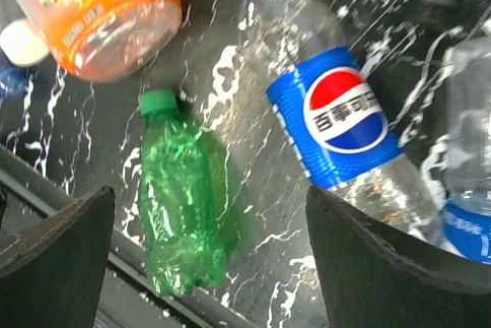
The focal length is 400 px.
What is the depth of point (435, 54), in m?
0.259
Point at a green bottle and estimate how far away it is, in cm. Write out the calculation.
Location: (186, 252)
Endpoints: (166, 91), (189, 292)
Apparent span = sqrt((189 - 166)^2 + (292 - 91)^2) = 202 px
Physical span ≈ 15.4 cm
Depth = focal length * physical span / apparent span = 400 * 15.4 / 202 = 30.5 cm
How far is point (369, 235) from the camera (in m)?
0.095
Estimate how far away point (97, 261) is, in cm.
12.7
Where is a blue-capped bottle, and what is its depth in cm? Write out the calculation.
Location: (328, 110)
Endpoints: (283, 126), (365, 82)
Apparent span = sqrt((365 - 283)^2 + (126 - 82)^2) = 93 px
Physical span ≈ 5.7 cm
Depth = focal length * physical span / apparent span = 400 * 5.7 / 93 = 24.5 cm
